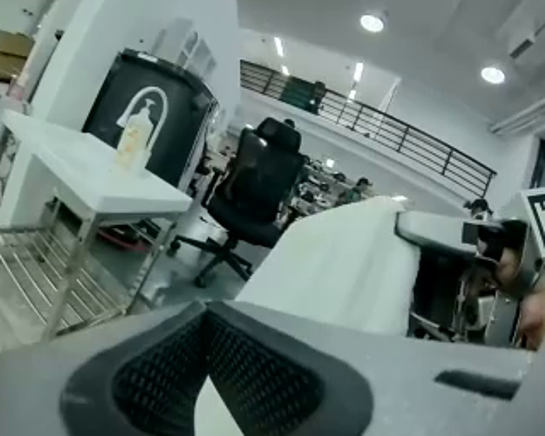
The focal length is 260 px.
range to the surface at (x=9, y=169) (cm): 92
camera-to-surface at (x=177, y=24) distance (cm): 218
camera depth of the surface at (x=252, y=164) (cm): 185
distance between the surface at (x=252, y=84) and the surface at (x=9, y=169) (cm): 686
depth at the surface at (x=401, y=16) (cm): 503
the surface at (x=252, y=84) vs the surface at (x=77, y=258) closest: surface at (x=77, y=258)
